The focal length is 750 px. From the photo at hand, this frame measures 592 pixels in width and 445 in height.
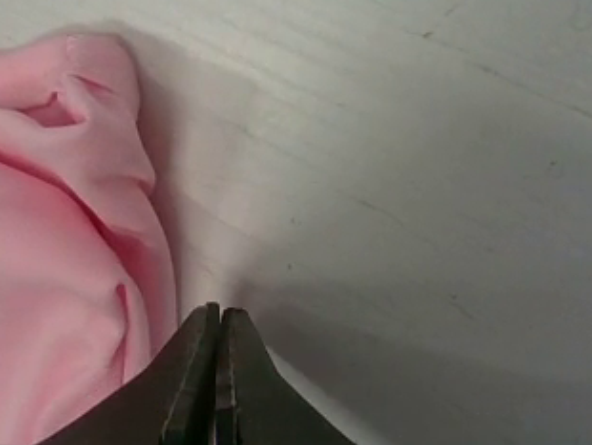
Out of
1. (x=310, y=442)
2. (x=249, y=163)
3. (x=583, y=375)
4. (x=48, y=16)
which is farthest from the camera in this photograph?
(x=48, y=16)

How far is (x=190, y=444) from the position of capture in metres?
0.081

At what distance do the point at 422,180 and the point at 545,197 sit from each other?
0.76 inches

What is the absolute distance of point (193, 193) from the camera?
0.151 m

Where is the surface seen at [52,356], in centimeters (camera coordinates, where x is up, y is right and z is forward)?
(-3.0, -5.5, 16.5)

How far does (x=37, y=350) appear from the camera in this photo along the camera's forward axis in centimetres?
16.9

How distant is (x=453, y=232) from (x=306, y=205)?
28 mm

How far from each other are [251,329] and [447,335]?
34mm

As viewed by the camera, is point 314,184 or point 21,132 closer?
point 314,184

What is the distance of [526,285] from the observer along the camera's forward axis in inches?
4.52

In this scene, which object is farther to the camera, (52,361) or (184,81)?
(52,361)

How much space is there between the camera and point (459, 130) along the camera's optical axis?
0.114 metres

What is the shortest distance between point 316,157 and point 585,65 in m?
0.047

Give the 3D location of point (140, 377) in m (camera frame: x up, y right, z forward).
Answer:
(-0.022, -0.022, 0.105)

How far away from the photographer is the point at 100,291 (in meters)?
0.150

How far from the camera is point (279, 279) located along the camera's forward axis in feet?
0.472

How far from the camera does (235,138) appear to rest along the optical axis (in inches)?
5.52

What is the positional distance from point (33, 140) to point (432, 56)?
0.298 ft

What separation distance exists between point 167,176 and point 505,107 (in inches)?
2.87

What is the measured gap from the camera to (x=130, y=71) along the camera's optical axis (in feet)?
0.493

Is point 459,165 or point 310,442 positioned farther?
point 459,165

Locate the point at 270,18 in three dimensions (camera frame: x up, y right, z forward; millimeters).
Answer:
(35, -4, 128)

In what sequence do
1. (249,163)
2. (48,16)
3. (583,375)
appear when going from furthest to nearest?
(48,16), (249,163), (583,375)
